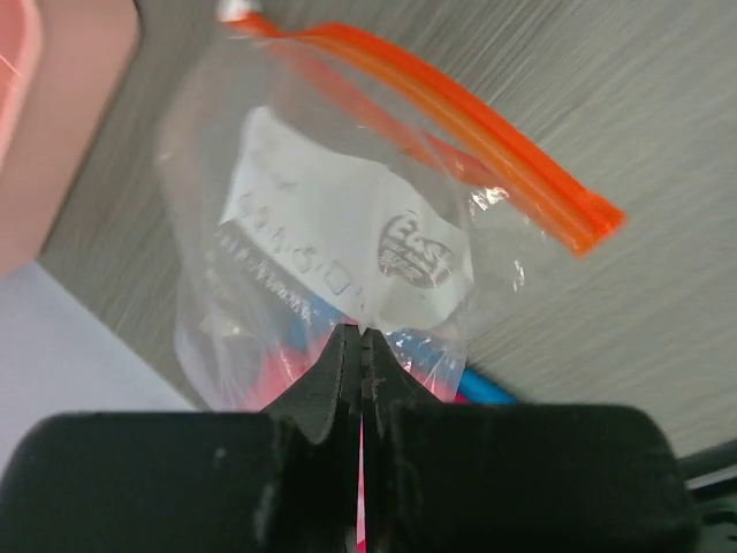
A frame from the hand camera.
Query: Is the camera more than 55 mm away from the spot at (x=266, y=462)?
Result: No.
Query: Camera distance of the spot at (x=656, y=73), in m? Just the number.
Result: 0.211
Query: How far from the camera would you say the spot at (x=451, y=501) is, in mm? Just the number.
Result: 30
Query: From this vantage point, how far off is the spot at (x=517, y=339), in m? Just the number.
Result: 0.302
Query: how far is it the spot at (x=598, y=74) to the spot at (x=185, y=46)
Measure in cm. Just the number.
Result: 24.0
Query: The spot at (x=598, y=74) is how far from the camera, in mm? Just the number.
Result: 219
